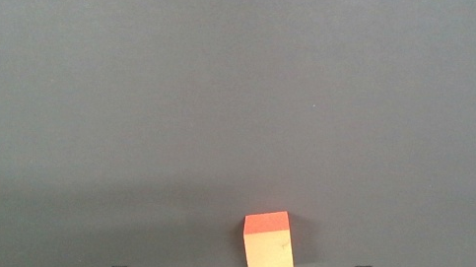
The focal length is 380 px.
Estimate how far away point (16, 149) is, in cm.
53.7
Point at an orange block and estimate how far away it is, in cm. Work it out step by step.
Position in the image: (267, 243)
Endpoints: (244, 246), (290, 241)
Size in pixels = √((290 - 244)² + (246 - 241)²) = 46 px
Actual size ≈ 6.1 cm
Distance = focal length · actual size / size in pixels = 380 · 6.1 / 46 = 50.4 cm
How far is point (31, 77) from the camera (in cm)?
51.4
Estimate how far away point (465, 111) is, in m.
0.518
